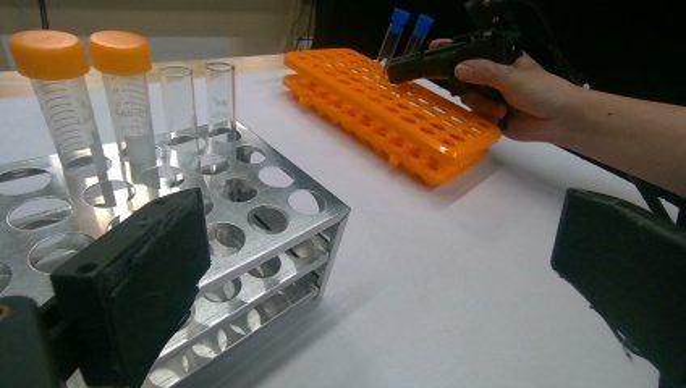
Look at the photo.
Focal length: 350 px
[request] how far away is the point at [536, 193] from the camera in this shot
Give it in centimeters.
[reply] ~39.6 centimetres
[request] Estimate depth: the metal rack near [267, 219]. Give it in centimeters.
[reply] ~16.5 centimetres
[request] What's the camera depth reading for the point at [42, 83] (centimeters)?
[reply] ~12.3 centimetres
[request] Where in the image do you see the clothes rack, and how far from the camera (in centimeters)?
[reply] not visible
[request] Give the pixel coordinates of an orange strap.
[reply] not visible
